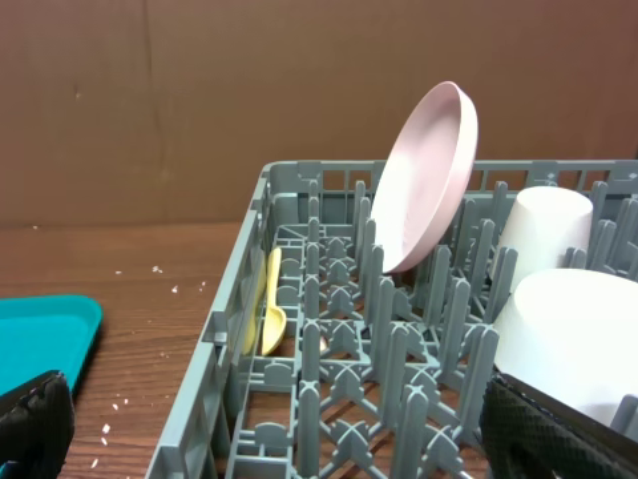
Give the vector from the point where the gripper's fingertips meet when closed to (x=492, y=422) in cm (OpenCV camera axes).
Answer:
(4.7, 0.4, 0.1)

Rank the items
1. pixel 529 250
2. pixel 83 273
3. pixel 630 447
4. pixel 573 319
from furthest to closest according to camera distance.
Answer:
1. pixel 83 273
2. pixel 529 250
3. pixel 573 319
4. pixel 630 447

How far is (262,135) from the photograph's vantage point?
58.2cm

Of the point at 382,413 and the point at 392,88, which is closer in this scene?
the point at 382,413

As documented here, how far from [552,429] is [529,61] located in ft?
1.998

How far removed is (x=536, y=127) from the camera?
61.5 cm

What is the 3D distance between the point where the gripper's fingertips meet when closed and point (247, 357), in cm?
23.2

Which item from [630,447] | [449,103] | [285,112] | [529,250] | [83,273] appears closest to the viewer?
[630,447]

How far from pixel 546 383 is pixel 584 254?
143 mm

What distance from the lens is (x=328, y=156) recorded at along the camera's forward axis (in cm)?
60.4

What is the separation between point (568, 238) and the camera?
362 millimetres

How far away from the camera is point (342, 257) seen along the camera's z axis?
0.496m

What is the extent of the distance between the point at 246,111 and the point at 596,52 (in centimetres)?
45.2

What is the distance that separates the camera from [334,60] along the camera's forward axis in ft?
1.801

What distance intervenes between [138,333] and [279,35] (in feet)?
1.270

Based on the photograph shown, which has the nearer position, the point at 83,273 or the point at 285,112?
the point at 83,273

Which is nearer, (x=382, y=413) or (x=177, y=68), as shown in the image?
(x=382, y=413)

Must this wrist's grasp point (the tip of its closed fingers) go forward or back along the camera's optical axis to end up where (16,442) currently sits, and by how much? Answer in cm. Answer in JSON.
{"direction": "back", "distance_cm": 2.4}

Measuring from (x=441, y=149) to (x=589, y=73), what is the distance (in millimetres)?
314

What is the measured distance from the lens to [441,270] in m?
0.363

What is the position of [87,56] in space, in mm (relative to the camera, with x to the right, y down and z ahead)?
(-293, -232, 514)

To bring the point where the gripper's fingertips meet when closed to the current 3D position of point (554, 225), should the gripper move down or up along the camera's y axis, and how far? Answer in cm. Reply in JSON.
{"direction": "up", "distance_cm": 4.6}

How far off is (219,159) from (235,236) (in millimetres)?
111

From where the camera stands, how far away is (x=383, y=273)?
400 millimetres

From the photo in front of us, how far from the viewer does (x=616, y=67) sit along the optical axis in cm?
59.1

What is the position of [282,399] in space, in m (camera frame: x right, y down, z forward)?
(-0.028, 0.118, 0.316)

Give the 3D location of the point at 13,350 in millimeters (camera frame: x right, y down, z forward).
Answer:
(-275, 100, 361)
